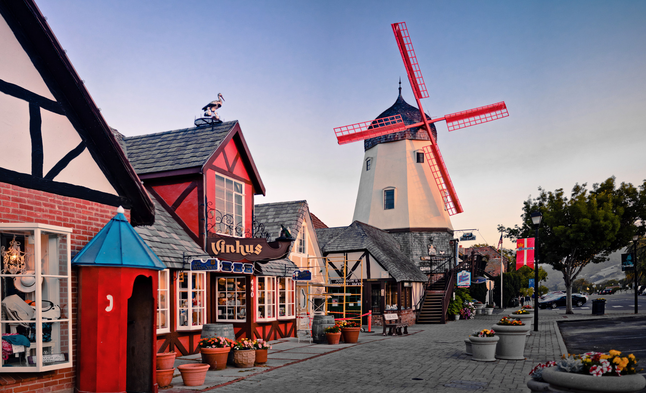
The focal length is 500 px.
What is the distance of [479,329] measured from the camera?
2312 centimetres

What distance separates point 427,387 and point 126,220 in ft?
21.4

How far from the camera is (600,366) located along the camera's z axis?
17.9 feet

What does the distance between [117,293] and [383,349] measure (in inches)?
403

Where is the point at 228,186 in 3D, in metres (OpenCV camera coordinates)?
(-3.00, -0.32, 15.88)

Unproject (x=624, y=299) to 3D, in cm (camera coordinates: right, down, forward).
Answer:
(3527, 1200, 5878)

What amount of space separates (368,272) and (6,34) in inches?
843

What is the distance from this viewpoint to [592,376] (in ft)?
17.4

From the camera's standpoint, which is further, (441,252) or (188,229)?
(441,252)

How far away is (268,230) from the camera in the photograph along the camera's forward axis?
20703mm

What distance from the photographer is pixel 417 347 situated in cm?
1675

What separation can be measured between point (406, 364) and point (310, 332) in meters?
5.80

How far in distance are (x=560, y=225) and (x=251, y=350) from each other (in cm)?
2547

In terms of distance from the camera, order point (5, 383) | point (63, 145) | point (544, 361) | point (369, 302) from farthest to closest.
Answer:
point (369, 302)
point (544, 361)
point (63, 145)
point (5, 383)

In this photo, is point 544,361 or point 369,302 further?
point 369,302

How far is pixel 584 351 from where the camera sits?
15000mm

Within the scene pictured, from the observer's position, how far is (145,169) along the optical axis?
15.0 metres

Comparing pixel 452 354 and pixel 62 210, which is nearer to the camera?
pixel 62 210

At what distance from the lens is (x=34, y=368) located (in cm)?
725

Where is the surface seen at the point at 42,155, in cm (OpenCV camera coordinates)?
(-440, -64, 789)

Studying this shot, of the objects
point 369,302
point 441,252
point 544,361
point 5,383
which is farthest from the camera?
point 441,252

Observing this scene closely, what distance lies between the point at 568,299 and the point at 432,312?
10482mm

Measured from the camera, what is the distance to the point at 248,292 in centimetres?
1611
